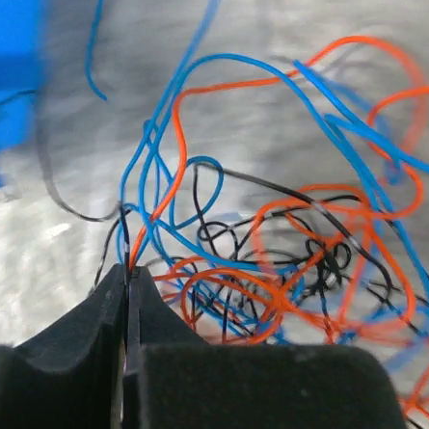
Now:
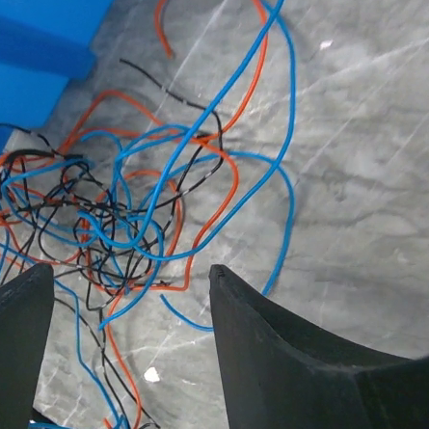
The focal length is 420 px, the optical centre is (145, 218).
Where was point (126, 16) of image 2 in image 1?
[61, 10]
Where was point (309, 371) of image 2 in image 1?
on the gripper
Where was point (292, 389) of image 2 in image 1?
on the gripper
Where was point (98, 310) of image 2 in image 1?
hidden
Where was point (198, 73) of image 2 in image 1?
[137, 40]
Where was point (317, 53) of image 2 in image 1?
out of view
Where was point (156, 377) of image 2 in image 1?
hidden
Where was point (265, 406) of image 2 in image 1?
on the gripper
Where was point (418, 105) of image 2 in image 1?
out of view
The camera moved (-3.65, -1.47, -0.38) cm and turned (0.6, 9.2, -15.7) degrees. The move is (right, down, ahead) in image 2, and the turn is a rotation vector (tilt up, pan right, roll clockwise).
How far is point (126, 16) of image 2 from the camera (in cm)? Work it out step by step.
In image 1: (61, 10)
Lens distortion: small
Corrected for the turn = (61, 10) rotated by (-0.6, -9.2, 15.7) degrees = (52, -16)
Disparity in x = 52 − 126 = -74 px
Pixels from centre = 52 − 145 = -93 px
Depth = (focal length × move right − pixels from centre × move ahead) ÷ disparity = (420 × (-3.65) − (-93) × (-0.38)) ÷ (-74) = (-1533 − 35.34) ÷ (-74) = -1568.34 ÷ (-74) = 21.2 cm
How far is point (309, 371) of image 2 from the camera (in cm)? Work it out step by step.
In image 1: it moves with the camera, so can't triangulate
Estimated depth ≈ 5.6 cm
